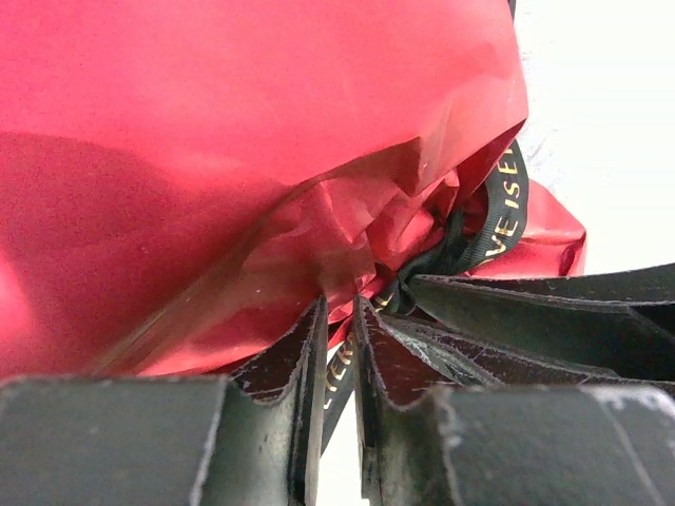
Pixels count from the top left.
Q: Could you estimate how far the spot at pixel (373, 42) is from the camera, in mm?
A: 95 millimeters
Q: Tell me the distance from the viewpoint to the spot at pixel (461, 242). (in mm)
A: 162 millimeters
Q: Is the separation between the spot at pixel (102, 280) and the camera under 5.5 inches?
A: yes
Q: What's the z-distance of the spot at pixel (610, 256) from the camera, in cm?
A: 30.7 centimeters
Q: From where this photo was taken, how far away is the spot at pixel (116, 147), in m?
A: 0.078 meters
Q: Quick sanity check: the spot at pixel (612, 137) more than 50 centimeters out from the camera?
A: no
